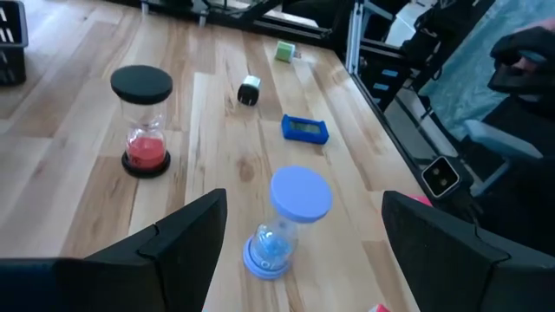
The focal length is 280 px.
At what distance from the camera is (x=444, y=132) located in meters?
2.344

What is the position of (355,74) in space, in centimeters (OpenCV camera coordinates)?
(16.5, -18.5, 61.4)

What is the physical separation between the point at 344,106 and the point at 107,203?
39.4cm

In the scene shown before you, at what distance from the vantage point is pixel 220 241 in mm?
98

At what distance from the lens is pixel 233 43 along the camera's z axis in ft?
1.822

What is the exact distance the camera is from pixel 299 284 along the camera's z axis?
251mm

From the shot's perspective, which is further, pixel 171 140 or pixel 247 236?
pixel 171 140

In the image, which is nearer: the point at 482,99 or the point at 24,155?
the point at 24,155

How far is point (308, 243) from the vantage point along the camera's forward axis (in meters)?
0.283

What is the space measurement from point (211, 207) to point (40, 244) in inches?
8.35

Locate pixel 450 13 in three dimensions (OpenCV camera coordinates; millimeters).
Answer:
(399, -341, 648)

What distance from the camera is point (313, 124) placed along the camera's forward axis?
1.337ft

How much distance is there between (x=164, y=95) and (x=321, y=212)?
15.5cm

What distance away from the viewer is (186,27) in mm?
544

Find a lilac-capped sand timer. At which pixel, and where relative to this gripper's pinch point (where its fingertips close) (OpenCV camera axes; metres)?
(285, 220), offset (-0.006, 0.022, 0.080)

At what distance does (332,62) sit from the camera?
24.94 inches

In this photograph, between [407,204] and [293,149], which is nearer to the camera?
[407,204]

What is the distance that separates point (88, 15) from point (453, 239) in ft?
1.996
